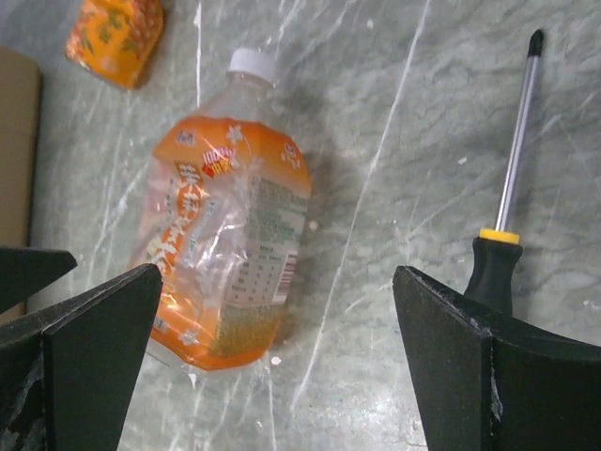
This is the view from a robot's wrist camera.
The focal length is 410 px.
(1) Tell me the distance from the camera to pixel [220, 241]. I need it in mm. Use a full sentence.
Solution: The z-distance from the camera to pixel [220, 241] is 224 mm.
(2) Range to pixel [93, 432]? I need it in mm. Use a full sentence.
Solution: Relative to the camera, pixel [93, 432] sits at a depth of 100 mm.
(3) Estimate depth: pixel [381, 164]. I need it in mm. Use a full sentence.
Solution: From where the picture was taken, pixel [381, 164] is about 242 mm away.
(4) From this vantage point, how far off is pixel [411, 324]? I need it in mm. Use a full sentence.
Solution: Pixel [411, 324] lies at roughly 129 mm from the camera.
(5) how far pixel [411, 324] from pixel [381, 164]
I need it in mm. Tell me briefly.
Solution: Straight-line distance, pixel [411, 324] to pixel [381, 164]: 132 mm.
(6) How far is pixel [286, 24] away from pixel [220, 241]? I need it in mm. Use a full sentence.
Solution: The distance from pixel [286, 24] to pixel [220, 241] is 174 mm.
